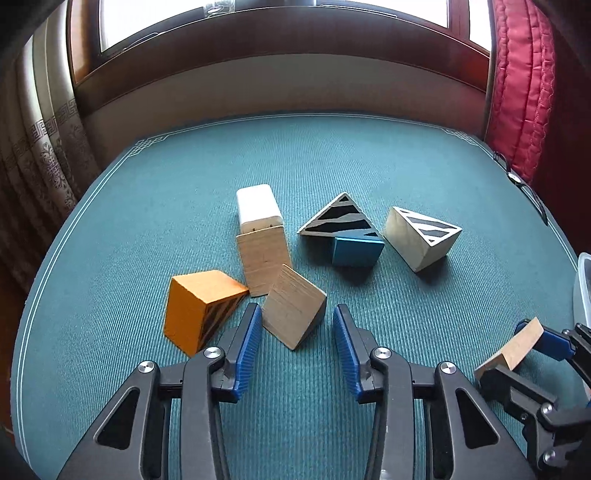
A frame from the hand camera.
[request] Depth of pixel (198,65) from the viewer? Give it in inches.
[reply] Depth: 12.2 inches.
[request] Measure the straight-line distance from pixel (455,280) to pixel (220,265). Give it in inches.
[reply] Around 6.8 inches.
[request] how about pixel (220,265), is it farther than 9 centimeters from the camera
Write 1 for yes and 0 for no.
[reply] 1
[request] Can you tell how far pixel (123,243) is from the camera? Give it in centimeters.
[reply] Its depth is about 17.0 centimeters.
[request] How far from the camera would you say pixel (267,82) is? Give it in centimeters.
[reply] I'd estimate 35.3 centimeters.
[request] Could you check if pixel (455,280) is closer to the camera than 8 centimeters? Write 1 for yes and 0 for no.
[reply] 0
